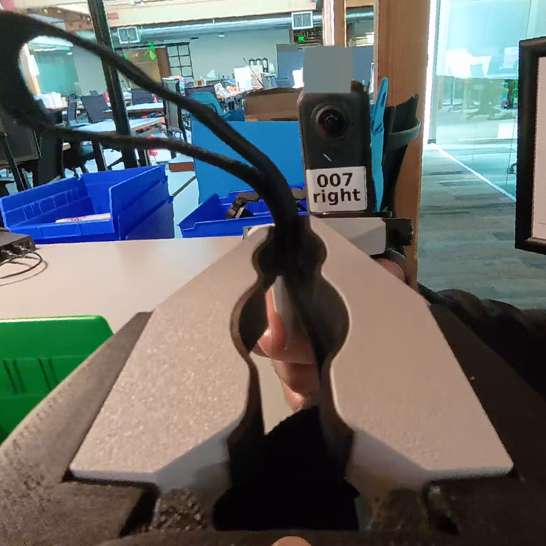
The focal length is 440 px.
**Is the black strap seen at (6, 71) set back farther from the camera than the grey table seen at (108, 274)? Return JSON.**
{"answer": false}

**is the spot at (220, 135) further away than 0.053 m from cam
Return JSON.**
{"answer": true}

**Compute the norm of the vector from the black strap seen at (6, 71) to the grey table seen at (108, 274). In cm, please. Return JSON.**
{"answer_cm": 53.1}

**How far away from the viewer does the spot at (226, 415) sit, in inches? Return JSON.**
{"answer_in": 2.9}

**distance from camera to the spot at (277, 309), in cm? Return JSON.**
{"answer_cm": 20.3}

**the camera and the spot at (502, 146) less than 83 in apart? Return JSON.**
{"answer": false}

